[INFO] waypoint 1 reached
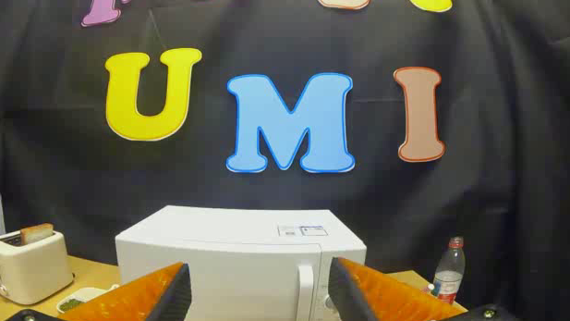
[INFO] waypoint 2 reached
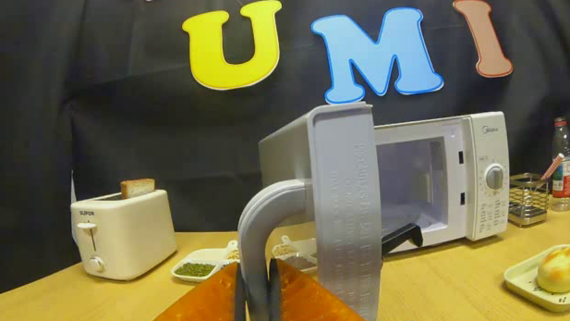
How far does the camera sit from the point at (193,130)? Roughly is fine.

The photo places the point at (193,130) at a depth of 0.81 m.

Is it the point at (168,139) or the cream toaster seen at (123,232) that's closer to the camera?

Comparing the point at (168,139) with the cream toaster seen at (123,232), the nearer to the camera is the cream toaster seen at (123,232).

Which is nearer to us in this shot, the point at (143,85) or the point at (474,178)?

Comparing the point at (143,85) and the point at (474,178), the smaller distance from the camera belongs to the point at (474,178).

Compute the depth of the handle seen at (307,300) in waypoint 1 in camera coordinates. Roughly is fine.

The camera sees the handle seen at (307,300) in waypoint 1 at a depth of 0.41 m.

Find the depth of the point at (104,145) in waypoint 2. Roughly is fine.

The z-distance from the camera to the point at (104,145) in waypoint 2 is 0.83 m.

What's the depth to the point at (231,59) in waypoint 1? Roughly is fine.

The distance from the camera to the point at (231,59) in waypoint 1 comes out to 0.77 m.

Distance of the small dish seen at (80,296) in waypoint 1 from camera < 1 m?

yep

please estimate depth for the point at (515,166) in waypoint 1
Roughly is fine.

In camera coordinates, the point at (515,166) in waypoint 1 has a depth of 0.67 m.

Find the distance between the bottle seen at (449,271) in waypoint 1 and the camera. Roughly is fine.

The depth of the bottle seen at (449,271) in waypoint 1 is 0.47 m.

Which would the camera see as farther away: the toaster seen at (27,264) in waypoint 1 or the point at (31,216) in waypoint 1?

Comparing the toaster seen at (27,264) in waypoint 1 with the point at (31,216) in waypoint 1, the object at greater depth is the point at (31,216) in waypoint 1.

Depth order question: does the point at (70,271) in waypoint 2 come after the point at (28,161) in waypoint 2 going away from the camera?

nope

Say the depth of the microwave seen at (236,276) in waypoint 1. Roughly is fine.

The microwave seen at (236,276) in waypoint 1 has a depth from the camera of 0.41 m.

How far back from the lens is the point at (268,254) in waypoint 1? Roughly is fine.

The scene depth at the point at (268,254) in waypoint 1 is 0.41 m.

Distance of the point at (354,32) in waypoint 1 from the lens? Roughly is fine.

The photo places the point at (354,32) in waypoint 1 at a depth of 0.78 m.

